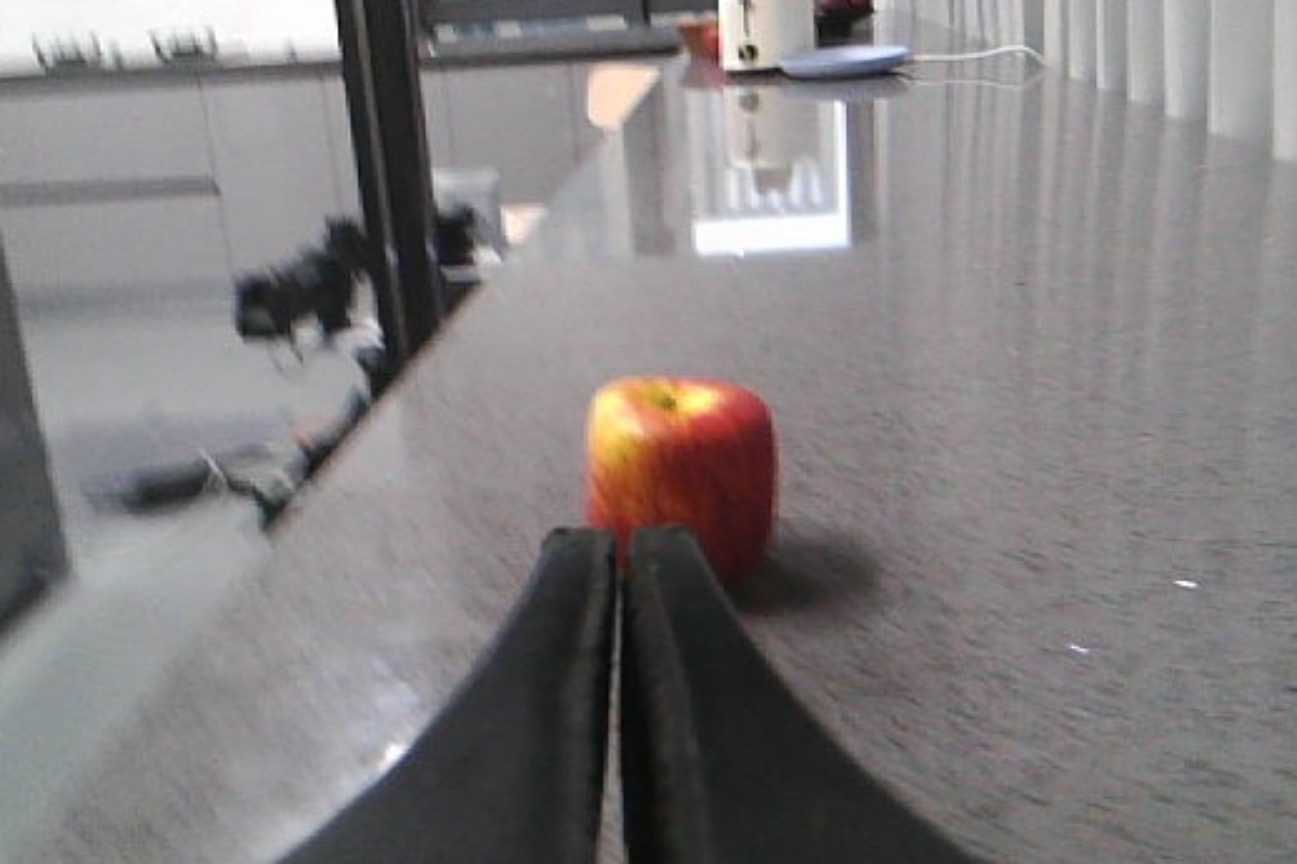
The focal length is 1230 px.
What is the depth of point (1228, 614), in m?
0.378
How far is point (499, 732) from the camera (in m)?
0.084
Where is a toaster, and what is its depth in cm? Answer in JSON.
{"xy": [767, 21], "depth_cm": 224.6}
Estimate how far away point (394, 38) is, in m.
2.148
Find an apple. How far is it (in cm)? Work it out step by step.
Pixel: (679, 464)
Edges: (586, 472), (778, 484)
Span in the image = √((778 - 586)² + (484 - 472)²) = 192 px
True span ≈ 6.3 cm
Depth = focal length · true span / span in the image = 1230 · 6.3 / 192 = 40.4 cm
